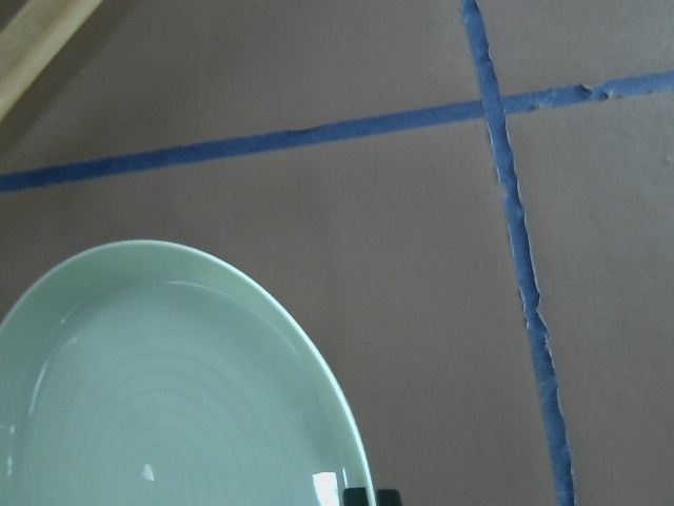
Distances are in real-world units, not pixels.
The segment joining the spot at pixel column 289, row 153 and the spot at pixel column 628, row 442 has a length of 21 centimeters.
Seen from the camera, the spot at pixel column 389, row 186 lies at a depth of 25 centimeters.
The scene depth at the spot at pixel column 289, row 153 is 25 centimeters.
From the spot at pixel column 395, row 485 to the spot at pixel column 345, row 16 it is 24 centimeters.
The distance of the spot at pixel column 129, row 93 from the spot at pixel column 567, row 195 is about 23 centimeters.
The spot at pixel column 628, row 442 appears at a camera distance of 22 centimeters.
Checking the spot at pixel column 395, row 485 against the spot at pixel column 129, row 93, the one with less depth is the spot at pixel column 395, row 485.
